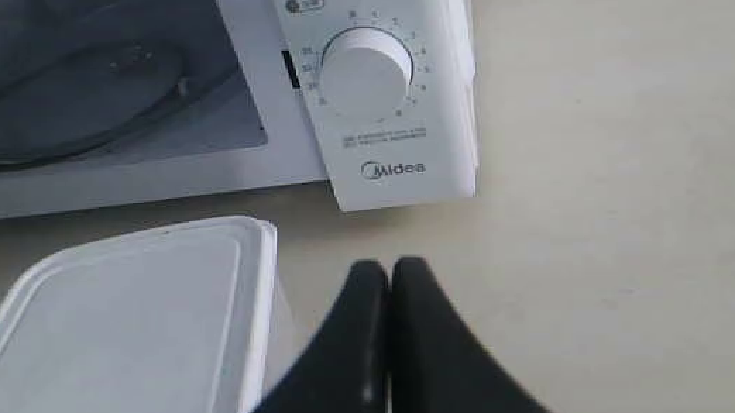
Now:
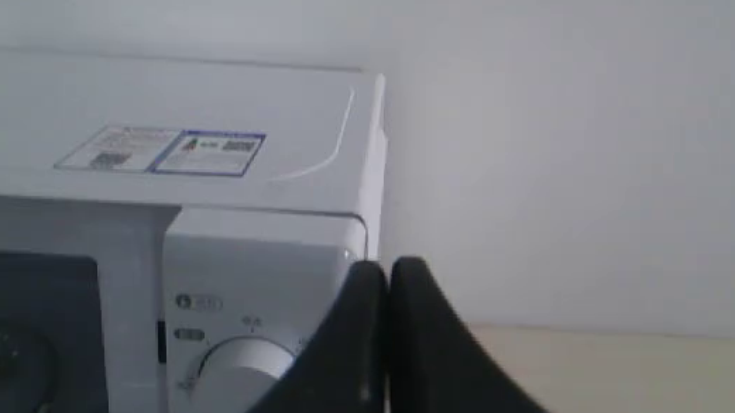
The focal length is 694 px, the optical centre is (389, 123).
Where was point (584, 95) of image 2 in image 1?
out of view
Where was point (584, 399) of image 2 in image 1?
[695, 0]
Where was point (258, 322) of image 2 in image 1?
out of view
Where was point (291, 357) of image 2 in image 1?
out of view
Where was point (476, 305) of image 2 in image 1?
out of view
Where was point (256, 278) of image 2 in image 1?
out of view
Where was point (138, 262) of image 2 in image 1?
out of view
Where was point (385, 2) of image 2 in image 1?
out of view
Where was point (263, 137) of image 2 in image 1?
out of view
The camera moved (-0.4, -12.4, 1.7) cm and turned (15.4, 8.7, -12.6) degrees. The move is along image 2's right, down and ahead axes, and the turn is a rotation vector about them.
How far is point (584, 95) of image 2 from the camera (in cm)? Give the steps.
In image 1: out of view, so can't triangulate
Depth ≈ 57.8 cm
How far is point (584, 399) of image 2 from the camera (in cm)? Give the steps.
In image 1: (695, 0)
Lens distortion: small
With the camera's turn undone = (695, 0) rotated by (-15.4, -8.7, 12.6) degrees = (575, 243)
Shift in y = 243 - 399 = -156 px
Pixels from centre = 243 - 123 = 120 px
Depth = (focal length × move down - pixels from centre × move ahead) / shift = (694 × (-12.4) - 120 × 1.7) / (-156) = (-8605.6 - 204) / (-156) = -8809.6 / (-156) = 56.5 cm
